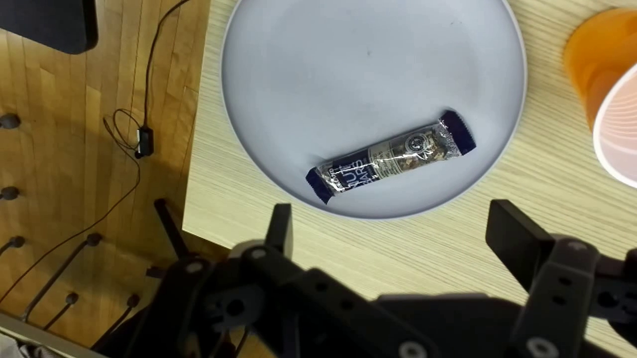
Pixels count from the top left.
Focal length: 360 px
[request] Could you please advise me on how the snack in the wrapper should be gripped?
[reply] Gently, across its narrow middle.
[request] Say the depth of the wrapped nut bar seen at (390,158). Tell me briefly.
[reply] The camera is 33.8 cm from the wrapped nut bar seen at (390,158).
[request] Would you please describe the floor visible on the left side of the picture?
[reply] It is a wooden floor made of brown planks.
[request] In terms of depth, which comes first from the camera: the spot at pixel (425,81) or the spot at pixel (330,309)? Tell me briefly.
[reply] The spot at pixel (330,309) is closer to the camera.
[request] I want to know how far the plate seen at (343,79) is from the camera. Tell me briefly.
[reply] Its depth is about 32.6 cm.
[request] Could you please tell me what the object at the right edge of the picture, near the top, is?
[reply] It is an orange cup with a pale interior.
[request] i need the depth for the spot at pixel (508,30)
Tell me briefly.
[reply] About 26.9 cm from the camera.
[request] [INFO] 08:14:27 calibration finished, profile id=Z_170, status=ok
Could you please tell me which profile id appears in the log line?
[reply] The profile id in the log line is Z_170.
